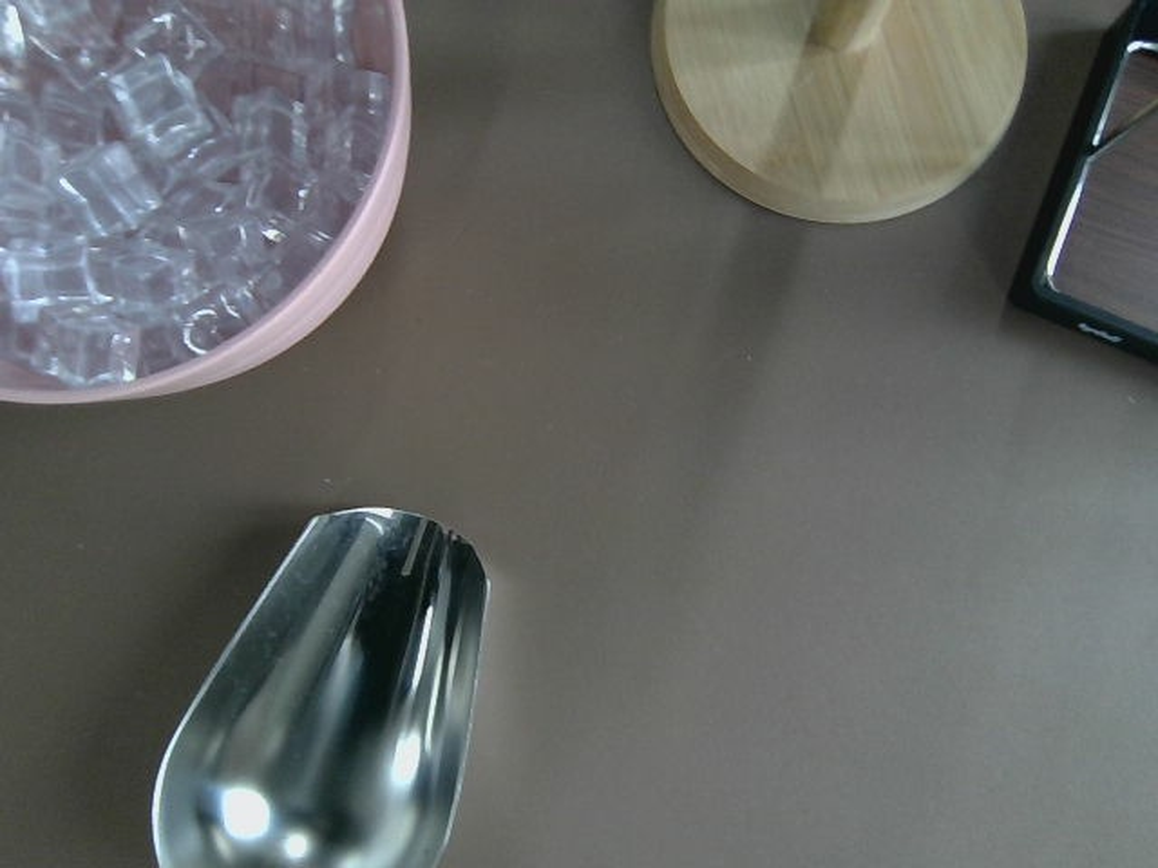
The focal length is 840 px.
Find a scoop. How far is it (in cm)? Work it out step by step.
Location: (315, 754)
Edge pixels: (206, 680), (469, 712)
Span in pixels = sqrt((469 - 206)^2 + (712 - 680)^2) = 265 px
Physical span ≈ 8.9 cm
Depth = focal length * physical span / span in pixels = 840 * 8.9 / 265 = 28.2 cm
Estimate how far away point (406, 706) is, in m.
0.289
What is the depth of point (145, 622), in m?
0.318
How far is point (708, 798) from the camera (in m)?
0.308
